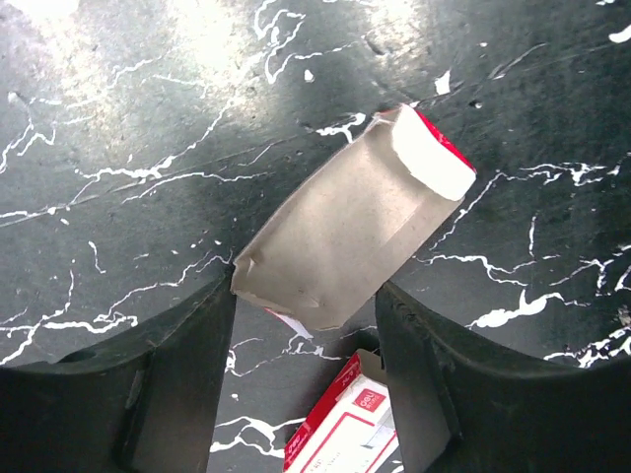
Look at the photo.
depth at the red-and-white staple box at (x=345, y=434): 6.3 in
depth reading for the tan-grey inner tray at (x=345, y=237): 4.2 in
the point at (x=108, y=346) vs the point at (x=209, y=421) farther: the point at (x=209, y=421)
